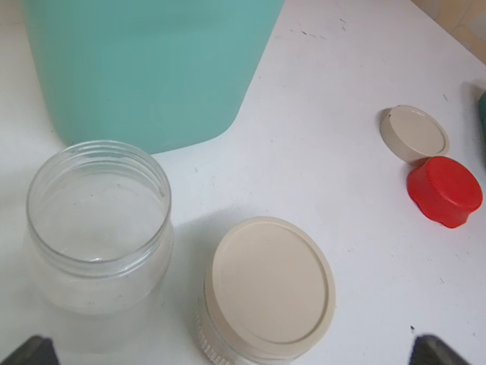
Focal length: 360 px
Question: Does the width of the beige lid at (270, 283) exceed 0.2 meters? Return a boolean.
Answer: false

